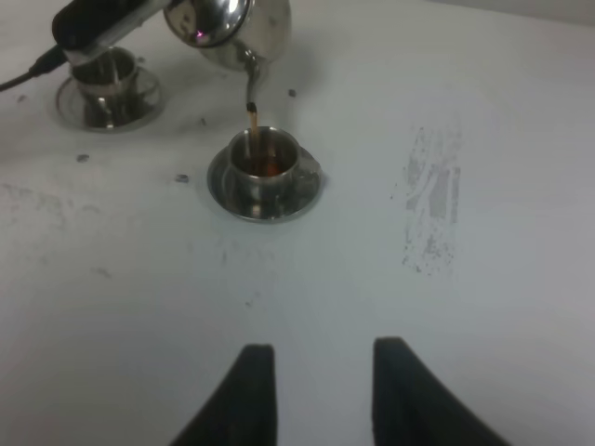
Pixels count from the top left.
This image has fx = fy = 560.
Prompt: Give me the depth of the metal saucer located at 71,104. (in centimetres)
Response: approximately 51.4 cm

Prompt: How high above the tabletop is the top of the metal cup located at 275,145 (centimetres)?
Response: approximately 4.2 cm

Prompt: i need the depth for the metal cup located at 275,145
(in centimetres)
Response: approximately 46.1 cm

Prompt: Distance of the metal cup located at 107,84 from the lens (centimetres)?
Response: approximately 51.1 cm

